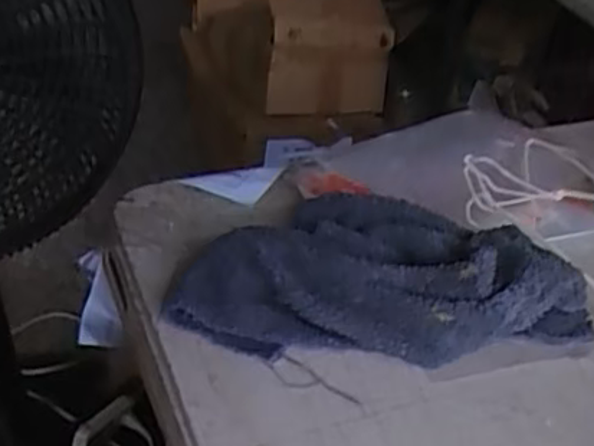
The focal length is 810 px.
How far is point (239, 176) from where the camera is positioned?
55.3 centimetres

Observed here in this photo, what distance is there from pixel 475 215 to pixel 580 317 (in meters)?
0.083

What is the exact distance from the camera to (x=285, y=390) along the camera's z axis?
40.5 centimetres

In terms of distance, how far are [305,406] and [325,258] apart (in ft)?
0.264

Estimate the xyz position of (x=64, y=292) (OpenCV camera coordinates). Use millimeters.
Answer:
(-445, 133, 1556)

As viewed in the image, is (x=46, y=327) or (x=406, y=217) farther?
(x=46, y=327)

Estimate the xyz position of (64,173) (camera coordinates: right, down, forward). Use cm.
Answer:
(-24.4, -5.2, 85.4)

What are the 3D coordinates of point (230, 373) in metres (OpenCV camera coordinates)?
(-0.033, 0.076, 0.411)

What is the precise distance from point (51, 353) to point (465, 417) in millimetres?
1125

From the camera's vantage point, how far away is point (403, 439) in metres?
0.390

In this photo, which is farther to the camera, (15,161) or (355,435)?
(15,161)

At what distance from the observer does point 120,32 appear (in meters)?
0.750

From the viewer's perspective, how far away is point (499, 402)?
0.410 m

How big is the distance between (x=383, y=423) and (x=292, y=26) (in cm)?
127.2

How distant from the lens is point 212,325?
427 mm

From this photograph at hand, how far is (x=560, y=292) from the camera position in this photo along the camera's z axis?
1.420 ft

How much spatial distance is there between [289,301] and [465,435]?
110 mm

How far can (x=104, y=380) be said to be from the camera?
1.257 meters

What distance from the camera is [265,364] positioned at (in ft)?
1.367

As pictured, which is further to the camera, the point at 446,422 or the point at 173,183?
the point at 173,183

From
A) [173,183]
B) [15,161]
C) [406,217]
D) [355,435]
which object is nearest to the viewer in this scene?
[355,435]

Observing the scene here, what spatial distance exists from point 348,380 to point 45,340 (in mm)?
1126

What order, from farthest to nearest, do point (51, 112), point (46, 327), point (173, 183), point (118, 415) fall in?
point (46, 327), point (118, 415), point (51, 112), point (173, 183)
